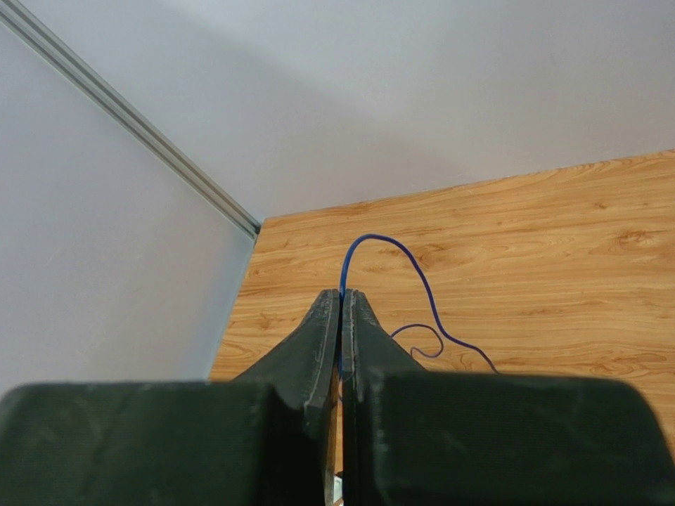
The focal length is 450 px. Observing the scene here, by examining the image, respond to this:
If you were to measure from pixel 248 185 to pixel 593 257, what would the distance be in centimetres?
68.4

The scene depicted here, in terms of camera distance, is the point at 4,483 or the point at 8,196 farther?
the point at 8,196

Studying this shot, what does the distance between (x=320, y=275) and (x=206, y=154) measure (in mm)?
345

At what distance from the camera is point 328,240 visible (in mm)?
941

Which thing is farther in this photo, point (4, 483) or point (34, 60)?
point (34, 60)

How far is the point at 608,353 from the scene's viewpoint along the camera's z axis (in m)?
0.57

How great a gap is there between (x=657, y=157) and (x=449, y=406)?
2.651ft

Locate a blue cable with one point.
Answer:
(376, 237)

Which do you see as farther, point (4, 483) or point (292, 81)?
point (292, 81)

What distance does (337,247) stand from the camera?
91.6 centimetres

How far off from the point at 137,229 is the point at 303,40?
1.560ft

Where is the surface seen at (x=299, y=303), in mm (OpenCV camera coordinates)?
(-74, 100, 887)

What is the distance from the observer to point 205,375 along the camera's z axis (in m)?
0.92

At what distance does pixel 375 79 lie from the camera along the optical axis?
683 mm

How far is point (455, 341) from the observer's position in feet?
2.23

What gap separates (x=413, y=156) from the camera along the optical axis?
2.641 feet

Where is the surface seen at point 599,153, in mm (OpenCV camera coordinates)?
(410, -156, 702)

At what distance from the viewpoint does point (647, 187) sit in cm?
65.5
